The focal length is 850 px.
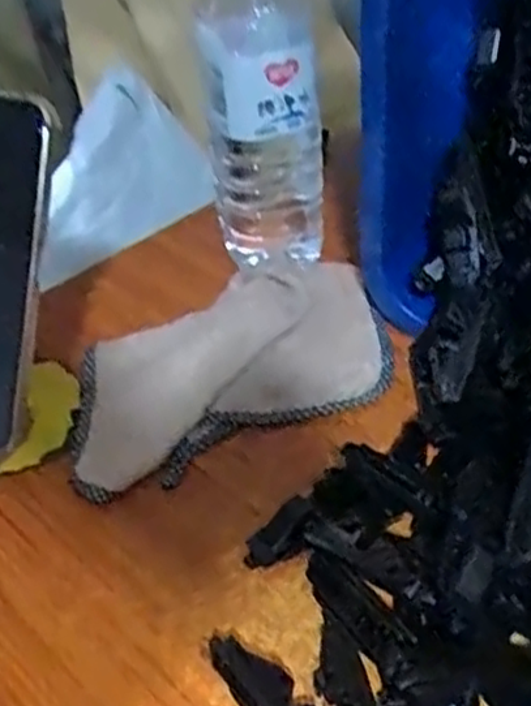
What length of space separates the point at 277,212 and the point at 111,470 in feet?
0.68

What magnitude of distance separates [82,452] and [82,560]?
67 millimetres

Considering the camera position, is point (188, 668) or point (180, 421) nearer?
point (188, 668)

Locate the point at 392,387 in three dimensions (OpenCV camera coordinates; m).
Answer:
(0.072, 0.020, 0.475)

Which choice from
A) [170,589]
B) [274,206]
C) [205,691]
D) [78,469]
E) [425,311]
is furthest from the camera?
[274,206]

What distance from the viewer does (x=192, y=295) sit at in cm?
58.2

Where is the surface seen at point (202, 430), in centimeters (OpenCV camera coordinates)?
(-3.3, 4.1, 45.1)

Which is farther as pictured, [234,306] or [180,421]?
[234,306]

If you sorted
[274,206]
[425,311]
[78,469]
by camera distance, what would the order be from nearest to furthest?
[78,469] < [425,311] < [274,206]

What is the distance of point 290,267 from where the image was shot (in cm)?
52.7

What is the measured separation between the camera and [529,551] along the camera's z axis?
12.68 inches

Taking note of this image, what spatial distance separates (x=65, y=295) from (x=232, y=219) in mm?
124

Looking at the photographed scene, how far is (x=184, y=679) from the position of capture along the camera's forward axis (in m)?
0.34

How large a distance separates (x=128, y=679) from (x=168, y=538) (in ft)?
0.23

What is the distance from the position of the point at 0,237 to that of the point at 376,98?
265 millimetres

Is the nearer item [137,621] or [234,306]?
[137,621]

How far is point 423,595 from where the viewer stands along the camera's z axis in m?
0.33

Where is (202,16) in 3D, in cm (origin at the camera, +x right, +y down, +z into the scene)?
(-3.5, -18.8, 48.5)

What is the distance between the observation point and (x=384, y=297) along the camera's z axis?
488 millimetres

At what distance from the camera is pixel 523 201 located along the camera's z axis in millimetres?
465

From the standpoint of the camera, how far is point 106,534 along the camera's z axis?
0.41 m

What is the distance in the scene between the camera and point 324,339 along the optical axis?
0.49 meters

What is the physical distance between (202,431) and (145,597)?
0.329 feet
